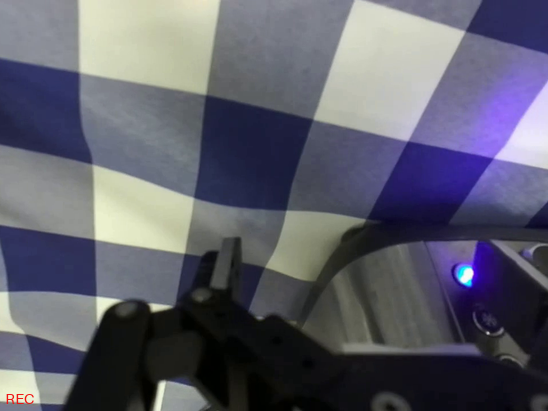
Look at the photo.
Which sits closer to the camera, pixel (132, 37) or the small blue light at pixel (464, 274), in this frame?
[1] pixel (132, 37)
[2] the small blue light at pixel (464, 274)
1

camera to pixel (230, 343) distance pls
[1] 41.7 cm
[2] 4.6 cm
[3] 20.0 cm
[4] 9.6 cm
4

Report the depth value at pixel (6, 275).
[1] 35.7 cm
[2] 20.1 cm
2

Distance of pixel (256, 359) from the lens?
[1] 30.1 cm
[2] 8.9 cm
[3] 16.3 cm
2

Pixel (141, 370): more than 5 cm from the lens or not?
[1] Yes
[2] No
1

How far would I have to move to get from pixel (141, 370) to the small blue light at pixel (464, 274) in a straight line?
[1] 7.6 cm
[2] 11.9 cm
2

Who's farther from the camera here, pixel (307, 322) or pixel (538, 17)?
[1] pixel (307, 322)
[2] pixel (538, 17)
1

